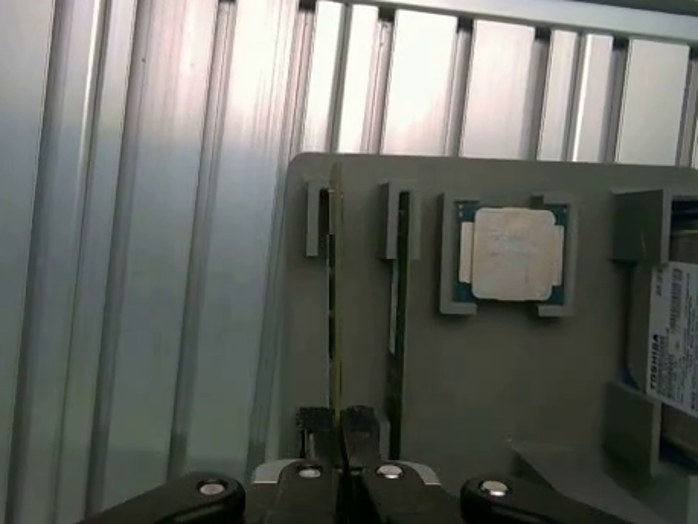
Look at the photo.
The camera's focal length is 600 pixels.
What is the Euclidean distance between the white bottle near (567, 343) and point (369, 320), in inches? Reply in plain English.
No white bottle in view, so I can't say.
Give a pixel on a grey holder, and its distance along the optical axis in inches.
(494, 380), 12.0 in
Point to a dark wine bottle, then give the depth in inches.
No dark wine bottle in view, so I can't say.
